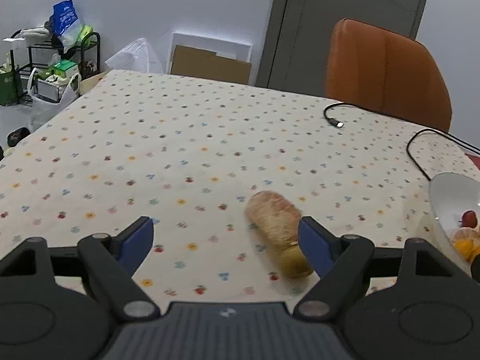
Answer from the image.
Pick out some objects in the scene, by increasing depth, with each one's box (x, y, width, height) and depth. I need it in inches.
1. yellow-brown round fruit: [453, 239, 21, 22]; 8.3 in
2. dark red fruit: [461, 210, 17, 18]; 10.1 in
3. brown leather chair: [325, 19, 127, 112]; 24.0 in
4. black shoe: [7, 127, 24, 20]; 52.9 in
5. white plastic bag: [27, 68, 53, 64]; 55.3 in
6. white plastic bag: [106, 38, 59, 35]; 57.6 in
7. cardboard box: [79, 71, 29, 24]; 60.5 in
8. black metal rack: [10, 30, 91, 72]; 61.8 in
9. cardboard box: [170, 45, 81, 39]; 63.0 in

